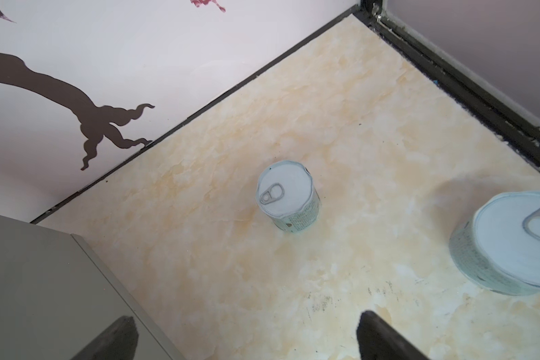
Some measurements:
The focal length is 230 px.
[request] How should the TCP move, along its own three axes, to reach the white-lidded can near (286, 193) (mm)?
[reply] The gripper should go 52 millimeters to the right, 39 millimeters down and 190 millimeters forward.
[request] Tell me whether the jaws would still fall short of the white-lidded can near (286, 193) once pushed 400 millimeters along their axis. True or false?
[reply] False
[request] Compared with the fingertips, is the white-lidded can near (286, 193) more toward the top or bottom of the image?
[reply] The white-lidded can near (286, 193) is nearer the top of the image than the fingertips.
